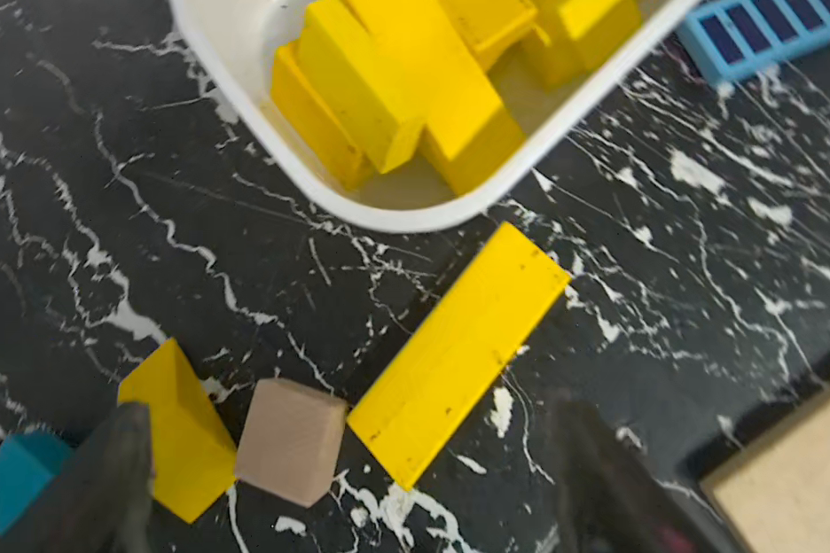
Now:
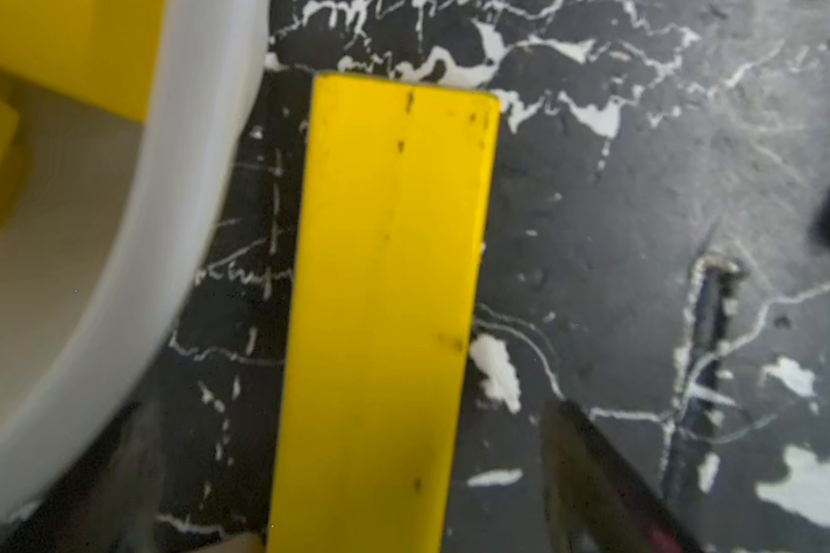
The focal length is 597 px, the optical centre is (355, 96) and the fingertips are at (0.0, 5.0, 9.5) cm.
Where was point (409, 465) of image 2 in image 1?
[449, 399]
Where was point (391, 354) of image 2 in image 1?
[468, 348]
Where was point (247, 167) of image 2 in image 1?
[449, 242]
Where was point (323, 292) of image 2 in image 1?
[455, 303]
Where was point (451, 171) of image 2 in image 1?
[535, 291]
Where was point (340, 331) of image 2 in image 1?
[452, 323]
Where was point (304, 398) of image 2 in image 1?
[422, 339]
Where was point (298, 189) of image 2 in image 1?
[466, 263]
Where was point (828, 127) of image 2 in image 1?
[712, 409]
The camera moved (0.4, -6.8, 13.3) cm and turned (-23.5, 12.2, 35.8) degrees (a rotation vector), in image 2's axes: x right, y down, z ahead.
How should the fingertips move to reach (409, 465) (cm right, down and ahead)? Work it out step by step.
Same point in image 1: (449, 399)
Lens distortion: small
With the camera's turn undone = (449, 399) rotated by (23.5, -12.2, -35.8) degrees = (395, 80)
Disparity in y = 80 − 465 = -385 px
Pixels from centre = 80 − 96 = -16 px
Depth = (focal length × move down − pixels from centre × move ahead) ÷ disparity = (597 × (-6.8) − (-16) × 13.3) ÷ (-385) = (-4059.6 − (-212.8)) ÷ (-385) = -3846.8 ÷ (-385) = 10.0 cm
Right of the camera ≈ 0.9 cm
Down from the camera ≈ 5.8 cm
From the fingertips = (right, down, depth) − fingertips = (0.9, 5.8, 10.0) − (0.0, 5.0, 9.5) = (0.9, 0.8, 0.5) cm
Is that point where the fingertips would close? yes
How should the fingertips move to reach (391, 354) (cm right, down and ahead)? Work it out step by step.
Same point in image 1: (468, 348)
Lens distortion: small
With the camera's turn undone = (468, 348) rotated by (23.5, -12.2, -35.8) degrees = (386, 35)
Disparity in y = 35 − 354 = -319 px
Pixels from centre = 35 − 96 = -61 px
Depth = (focal length × move down − pixels from centre × move ahead) ÷ disparity = (597 × (-6.8) − (-61) × 13.3) ÷ (-319) = (-4059.6 − (-811.3)) ÷ (-319) = -3248.3 ÷ (-319) = 10.2 cm
Right of the camera ≈ 0.6 cm
Down from the camera ≈ 4.1 cm
From the fingertips = (right, down, depth) − fingertips = (0.6, 4.1, 10.2) − (0.0, 5.0, 9.5) = (0.6, -0.9, 0.7) cm
Is that point where the fingertips would close? maybe
